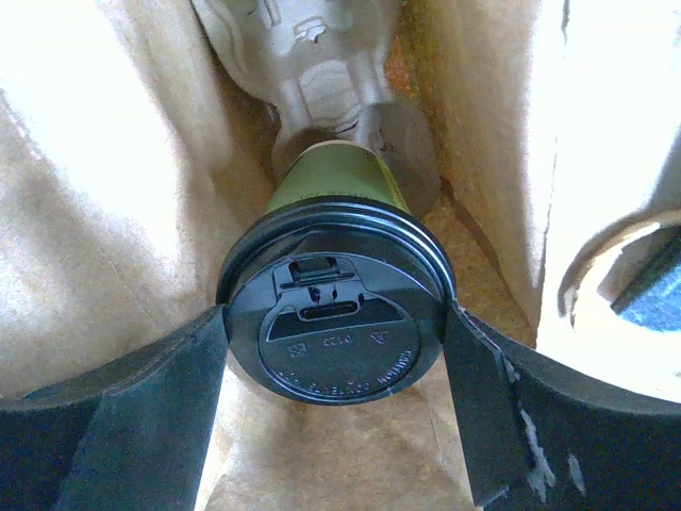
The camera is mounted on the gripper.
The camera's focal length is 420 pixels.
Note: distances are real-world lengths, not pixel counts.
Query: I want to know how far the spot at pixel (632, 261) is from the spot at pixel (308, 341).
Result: about 8.8 centimetres
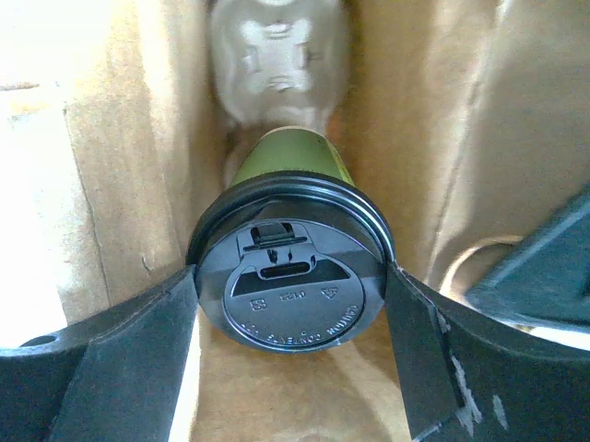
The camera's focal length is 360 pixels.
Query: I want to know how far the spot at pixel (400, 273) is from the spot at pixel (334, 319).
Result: about 3.5 centimetres
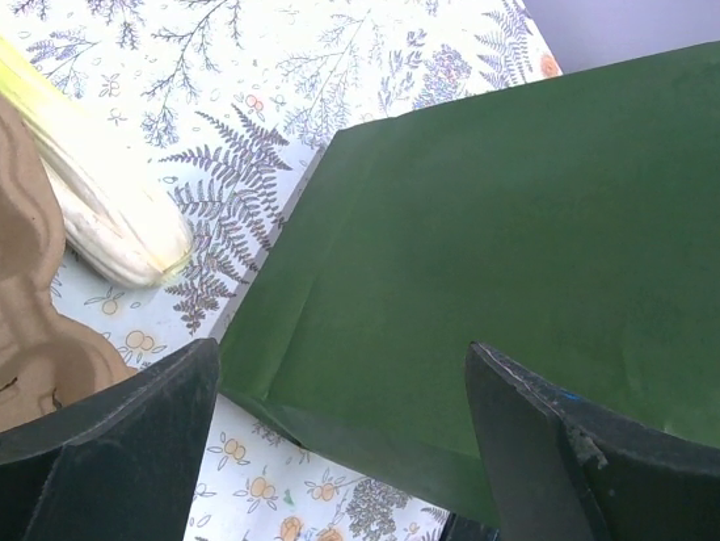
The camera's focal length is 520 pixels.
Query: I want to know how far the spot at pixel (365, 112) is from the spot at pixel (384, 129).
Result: about 9.1 centimetres
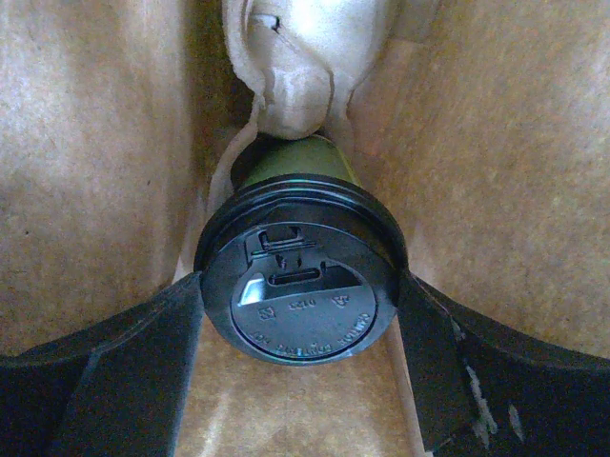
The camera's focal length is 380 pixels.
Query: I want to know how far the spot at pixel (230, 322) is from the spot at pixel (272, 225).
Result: about 3.9 centimetres
